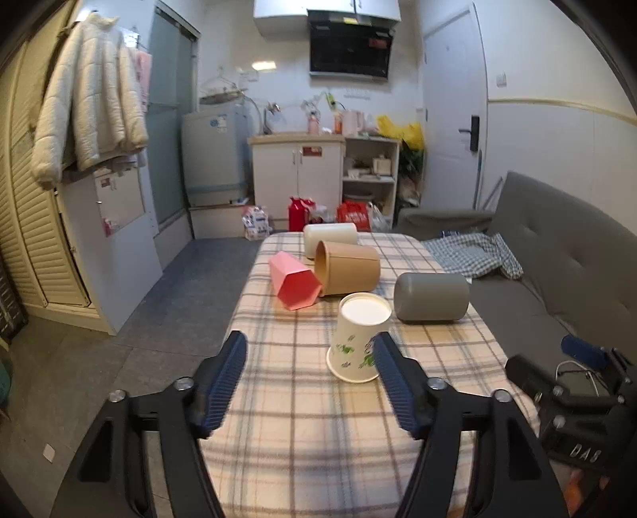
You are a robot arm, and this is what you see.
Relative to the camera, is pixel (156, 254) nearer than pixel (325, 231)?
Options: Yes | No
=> No
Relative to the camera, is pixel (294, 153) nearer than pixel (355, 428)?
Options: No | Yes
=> No
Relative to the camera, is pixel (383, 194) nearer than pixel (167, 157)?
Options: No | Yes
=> No
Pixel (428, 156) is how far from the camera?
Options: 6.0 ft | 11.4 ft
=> 6.0 ft
